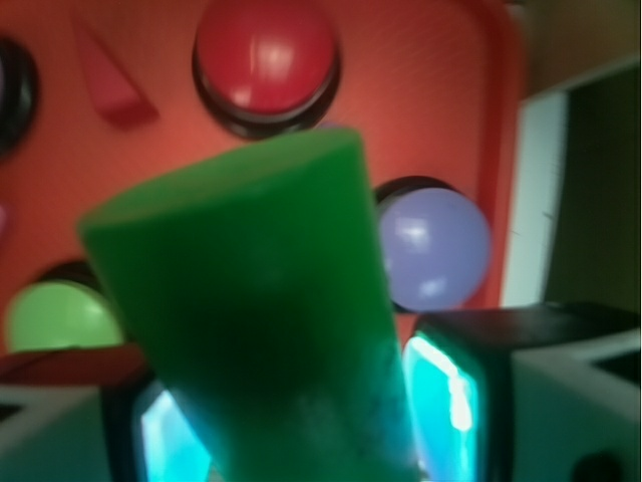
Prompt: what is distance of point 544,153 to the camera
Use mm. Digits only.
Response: 214

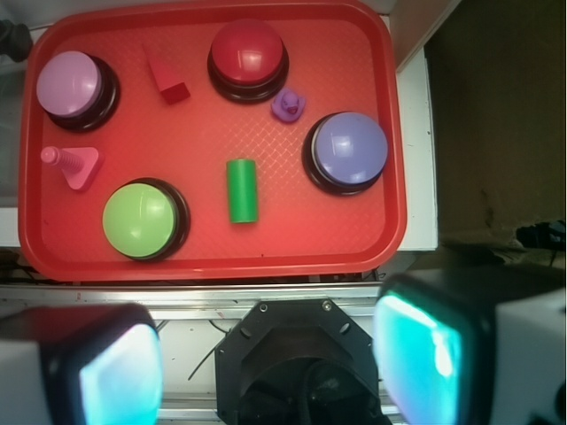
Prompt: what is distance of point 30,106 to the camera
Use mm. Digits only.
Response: 288

